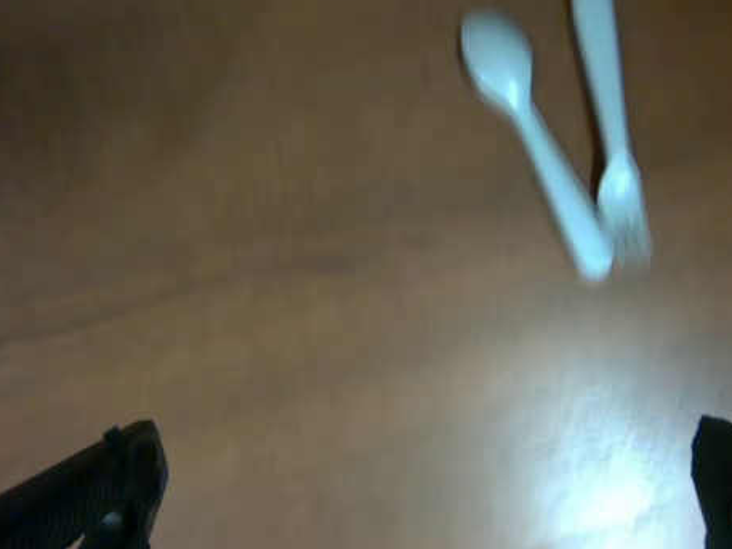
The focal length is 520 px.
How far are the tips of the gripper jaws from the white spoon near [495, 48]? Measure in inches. Something like 9.7 in.
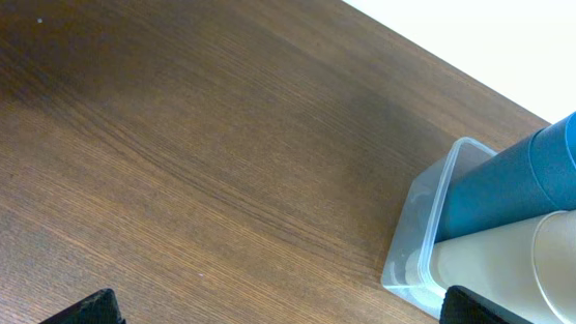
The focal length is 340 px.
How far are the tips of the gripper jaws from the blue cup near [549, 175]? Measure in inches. Something like 10.9 in.
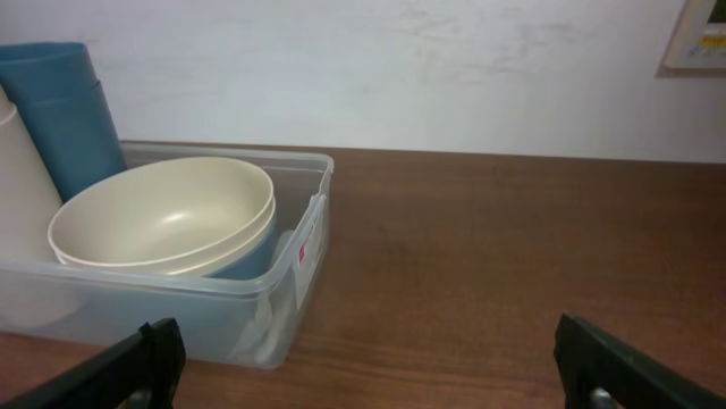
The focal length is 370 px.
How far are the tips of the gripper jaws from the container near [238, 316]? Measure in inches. Something like 6.4 in.
